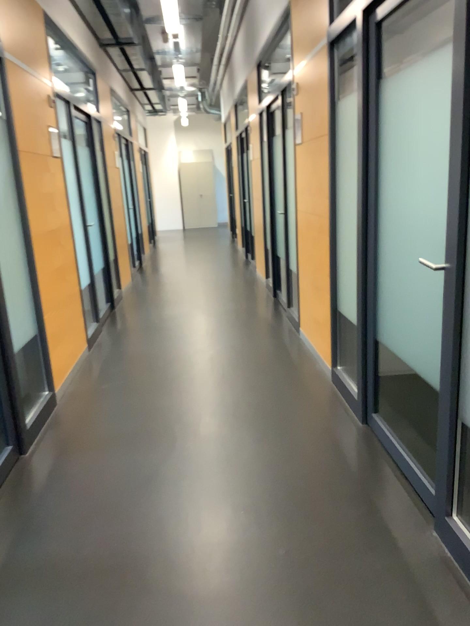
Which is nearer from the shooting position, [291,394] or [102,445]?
[102,445]

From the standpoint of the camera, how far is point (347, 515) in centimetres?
212

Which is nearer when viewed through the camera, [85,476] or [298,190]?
[85,476]

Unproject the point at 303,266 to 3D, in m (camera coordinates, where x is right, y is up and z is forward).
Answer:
(0.50, 0.33, 3.87)

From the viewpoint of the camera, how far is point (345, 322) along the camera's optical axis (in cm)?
326

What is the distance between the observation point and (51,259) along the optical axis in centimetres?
353

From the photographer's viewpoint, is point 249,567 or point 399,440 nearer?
point 249,567

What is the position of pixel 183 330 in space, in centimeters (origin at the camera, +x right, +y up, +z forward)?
(-48, -18, 488)

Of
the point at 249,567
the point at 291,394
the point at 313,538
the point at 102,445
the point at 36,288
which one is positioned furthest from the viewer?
the point at 291,394

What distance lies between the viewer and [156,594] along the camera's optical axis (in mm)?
1781

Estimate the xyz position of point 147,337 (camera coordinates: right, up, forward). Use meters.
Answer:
(-0.80, -0.24, 4.74)

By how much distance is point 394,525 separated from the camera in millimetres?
2043

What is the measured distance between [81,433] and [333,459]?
1.41 metres

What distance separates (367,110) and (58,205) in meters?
2.32

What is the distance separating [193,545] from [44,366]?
5.22 ft

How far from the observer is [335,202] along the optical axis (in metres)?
3.04

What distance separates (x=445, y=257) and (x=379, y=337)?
104cm

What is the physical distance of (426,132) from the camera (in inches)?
74.6

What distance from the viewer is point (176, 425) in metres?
3.00

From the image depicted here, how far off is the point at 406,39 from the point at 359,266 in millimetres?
1590

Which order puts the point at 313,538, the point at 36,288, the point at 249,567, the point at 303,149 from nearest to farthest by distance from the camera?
1. the point at 249,567
2. the point at 313,538
3. the point at 36,288
4. the point at 303,149

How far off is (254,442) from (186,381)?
102 centimetres

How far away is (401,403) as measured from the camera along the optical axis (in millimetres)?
3090
